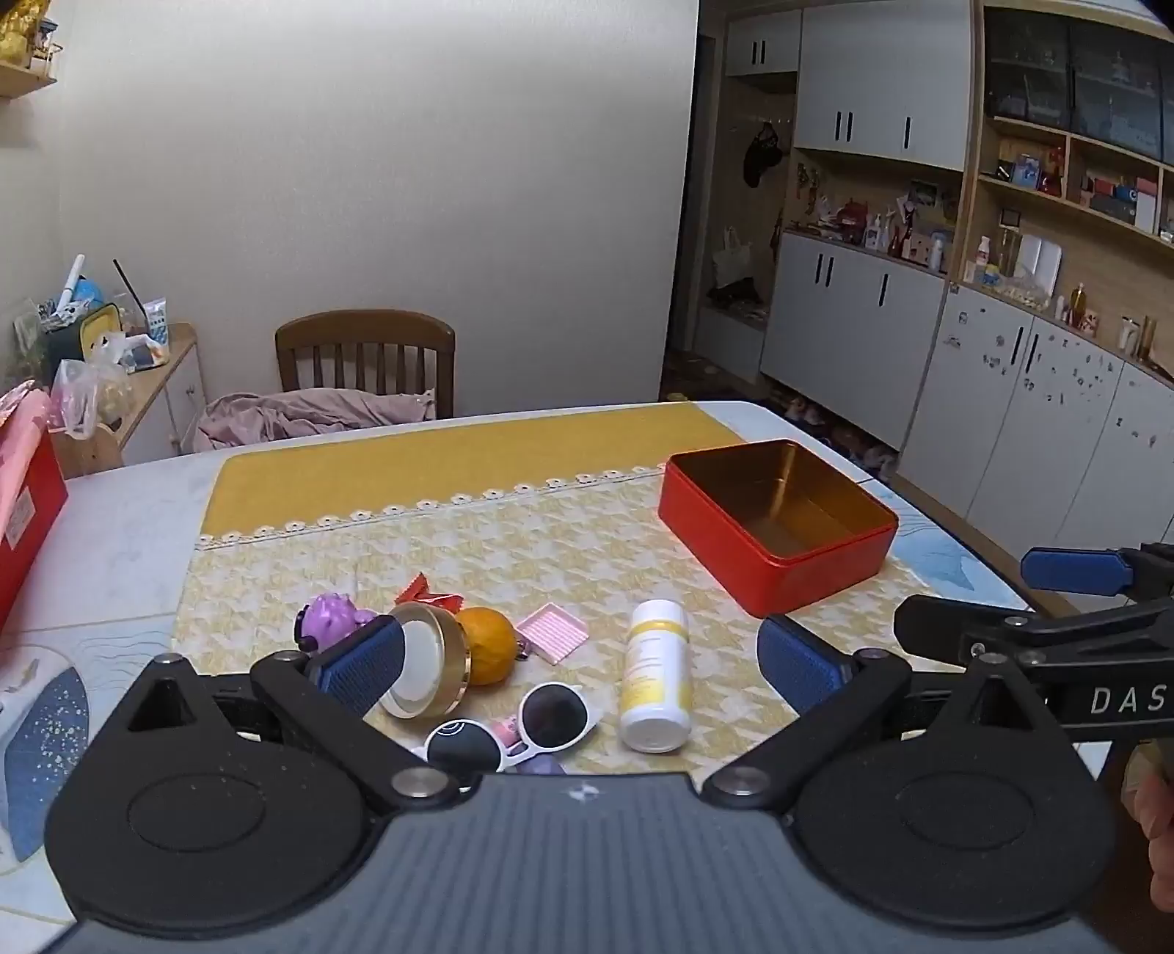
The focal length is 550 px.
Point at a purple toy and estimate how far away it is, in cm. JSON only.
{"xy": [332, 617], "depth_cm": 35.1}
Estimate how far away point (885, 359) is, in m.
2.119
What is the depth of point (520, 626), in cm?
41.4
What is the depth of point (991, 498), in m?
1.733
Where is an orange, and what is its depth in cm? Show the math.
Location: (491, 637)
Opposite edges: (481, 607), (498, 682)
Size in pixels = √((498 - 481)² + (682 - 607)²) = 77 px
Real size ≈ 5.3 cm
Distance from the camera = focal length × real size / size in pixels = 550 × 5.3 / 77 = 37.9 cm
